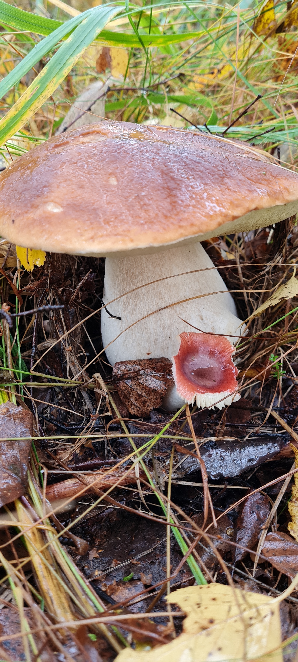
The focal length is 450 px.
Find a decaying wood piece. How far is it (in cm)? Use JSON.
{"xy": [90, 477], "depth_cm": 21.6}
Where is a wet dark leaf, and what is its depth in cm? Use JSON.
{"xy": [234, 457], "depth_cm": 22.9}
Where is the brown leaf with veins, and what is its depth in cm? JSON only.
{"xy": [250, 522], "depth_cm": 21.2}
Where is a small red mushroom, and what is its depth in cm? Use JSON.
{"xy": [205, 370], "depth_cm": 23.1}
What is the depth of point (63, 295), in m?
0.29
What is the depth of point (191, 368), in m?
0.23
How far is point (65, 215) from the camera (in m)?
0.18
